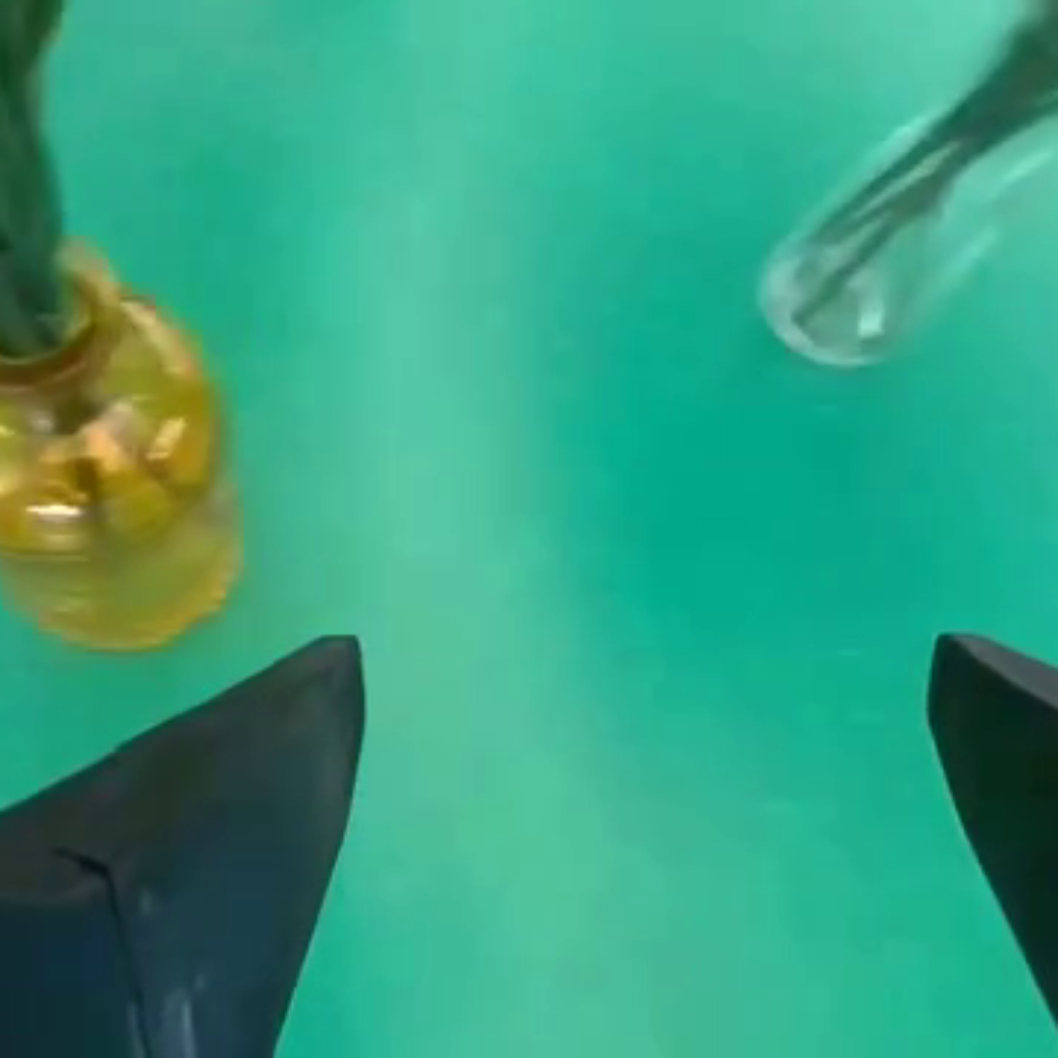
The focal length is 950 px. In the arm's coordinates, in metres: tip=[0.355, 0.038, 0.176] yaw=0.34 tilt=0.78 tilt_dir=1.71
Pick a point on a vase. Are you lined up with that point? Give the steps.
Vase: at (57, 445)
Going straight down, the gripper lands at: (470, 833)
Offset right in the picture: about -0.091 m
Offset up in the picture: about 0.055 m
Picture right, in the arm's axes = (cos(yaw), sin(yaw)) = (cos(0.34), sin(0.34)) = (0.943, 0.333)
Picture up, in the arm's axes = (-sin(yaw), cos(yaw)) = (-0.333, 0.943)
Move = offset right * picture right + offset up * picture up = -0.091 * (0.943, 0.333) + 0.055 * (-0.333, 0.943) = (-0.104, 0.022) m
New position = tip + move = (0.355, 0.038) + (-0.104, 0.022) = (0.251, 0.060) m
Length of the move = sqrt((-0.104)^2 + 0.022^2) = 0.106 m
Lined up (within 0.02 m)? 0.106 >= 0.02, so no
